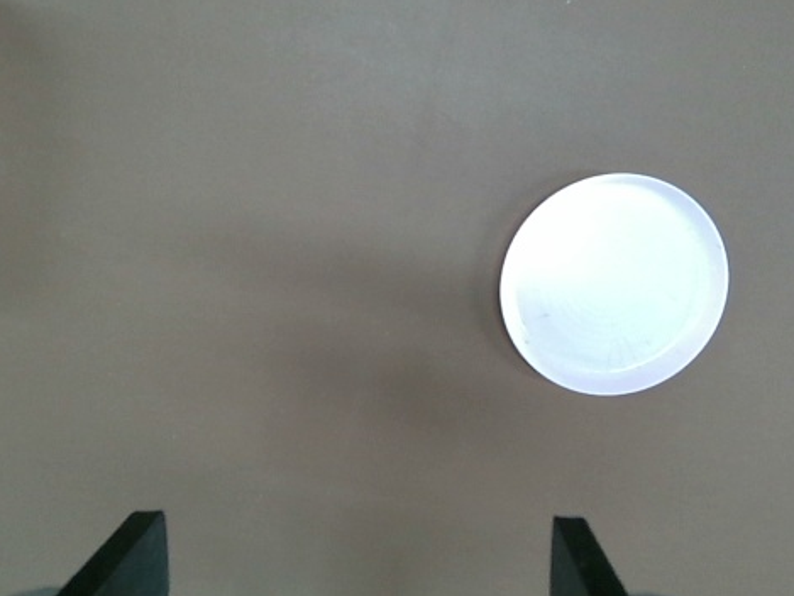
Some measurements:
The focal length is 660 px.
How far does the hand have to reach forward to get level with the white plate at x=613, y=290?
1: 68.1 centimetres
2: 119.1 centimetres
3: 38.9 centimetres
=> 3: 38.9 centimetres
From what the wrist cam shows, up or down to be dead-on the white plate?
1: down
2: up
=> 2: up
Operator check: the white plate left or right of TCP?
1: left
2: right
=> 2: right
